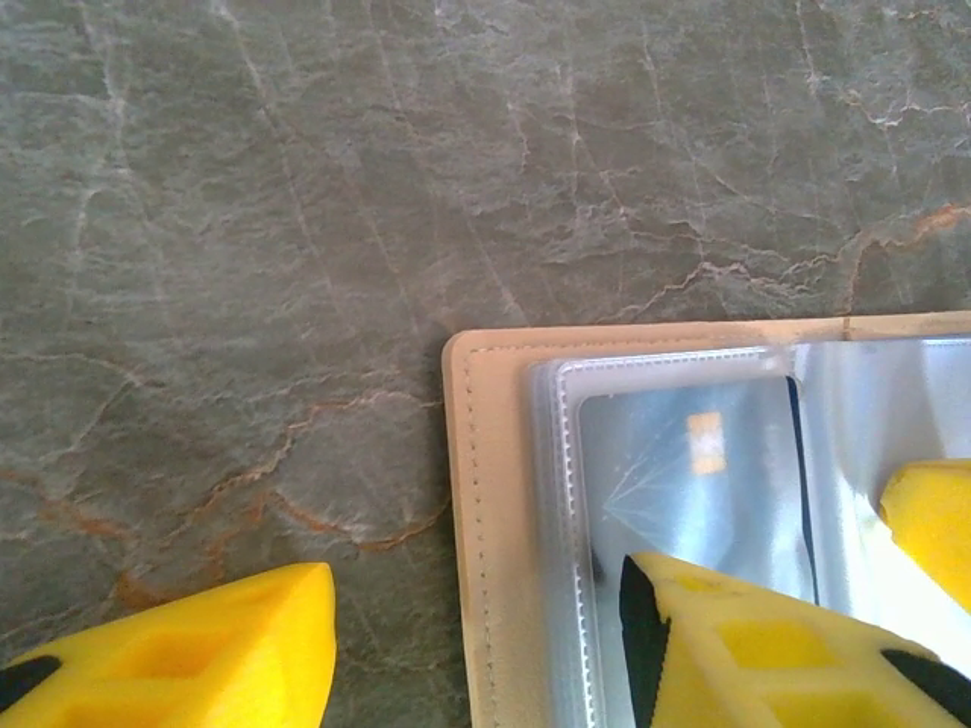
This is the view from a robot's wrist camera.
### Counting items across the picture from one side, which side, right or left, should you count from for the pale grey plastic card at x=669, y=454 to be counted after the beige wallet at x=487, y=363?
A. right
B. left
B. left

### Does the pale grey plastic card at x=669, y=454 fall inside the right half of the frame?
A. no
B. yes
B. yes

